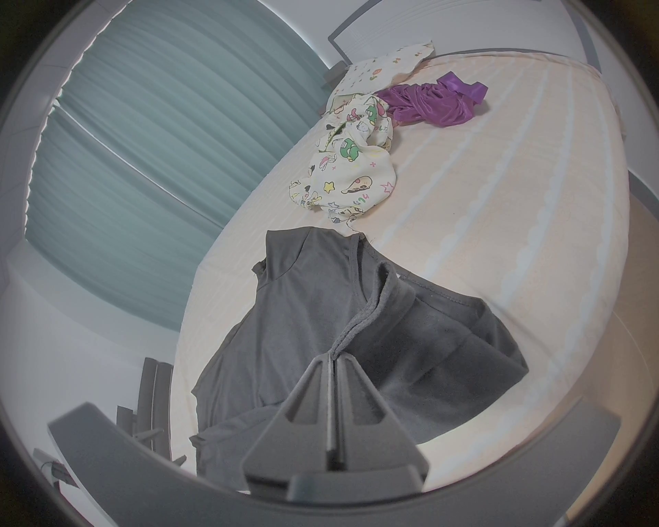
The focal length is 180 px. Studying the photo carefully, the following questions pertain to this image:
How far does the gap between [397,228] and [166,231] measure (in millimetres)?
1952

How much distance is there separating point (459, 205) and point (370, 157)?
0.508 feet

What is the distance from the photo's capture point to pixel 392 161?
0.305 metres

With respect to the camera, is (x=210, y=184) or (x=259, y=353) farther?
(x=210, y=184)

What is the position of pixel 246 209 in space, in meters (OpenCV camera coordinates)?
(-0.480, -0.315, 0.955)

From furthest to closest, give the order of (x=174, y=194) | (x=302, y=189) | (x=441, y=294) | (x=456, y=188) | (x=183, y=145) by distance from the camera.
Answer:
(x=174, y=194) → (x=183, y=145) → (x=302, y=189) → (x=456, y=188) → (x=441, y=294)

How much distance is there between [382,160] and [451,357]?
27.8 cm

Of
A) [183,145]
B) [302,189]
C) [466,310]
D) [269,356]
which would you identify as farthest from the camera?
[183,145]

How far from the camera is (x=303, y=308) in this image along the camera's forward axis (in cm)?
25.5

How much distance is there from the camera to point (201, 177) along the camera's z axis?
47.16 inches

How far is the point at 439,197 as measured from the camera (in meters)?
0.207

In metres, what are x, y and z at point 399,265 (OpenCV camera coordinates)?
(0.082, 0.003, 0.201)

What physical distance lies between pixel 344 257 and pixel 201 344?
0.581 metres

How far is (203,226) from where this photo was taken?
1432mm

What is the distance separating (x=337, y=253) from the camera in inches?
10.48

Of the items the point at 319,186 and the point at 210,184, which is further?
the point at 210,184

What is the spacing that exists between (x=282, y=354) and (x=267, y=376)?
4.4 cm

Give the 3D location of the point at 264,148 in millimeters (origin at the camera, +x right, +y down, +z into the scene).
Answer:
(-555, -971, 1299)

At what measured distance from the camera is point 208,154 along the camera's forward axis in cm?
112.7

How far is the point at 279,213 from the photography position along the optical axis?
1.777ft

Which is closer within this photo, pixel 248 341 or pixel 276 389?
pixel 276 389

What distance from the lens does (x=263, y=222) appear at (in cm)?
61.1

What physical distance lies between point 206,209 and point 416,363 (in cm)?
178.1
